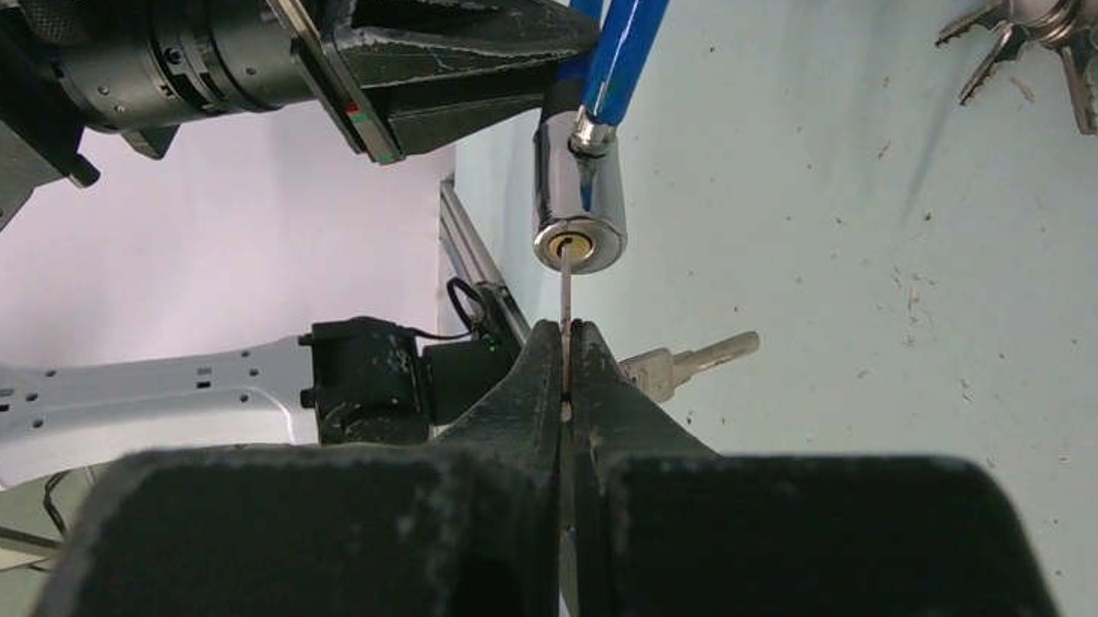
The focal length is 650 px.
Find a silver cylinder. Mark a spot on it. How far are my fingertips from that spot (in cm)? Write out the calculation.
Where the fingertips would meet: pixel (569, 333), depth ≈ 14.9 cm
Silver cylinder: pixel (577, 177), depth ≈ 16.9 cm
Ahead = object depth - fingertip depth = 16.9 - 14.9 = 2.0 cm
Right of the fingertips ≈ 0.2 cm
Down from the fingertips ≈ -3.8 cm
Straight-line distance = √(ahead² + right² + down²) = √(2.0² + 0.2² + (-3.8)²) = 4.3 cm
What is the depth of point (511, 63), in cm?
20.8
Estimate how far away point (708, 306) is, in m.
0.253
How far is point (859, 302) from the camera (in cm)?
18.1
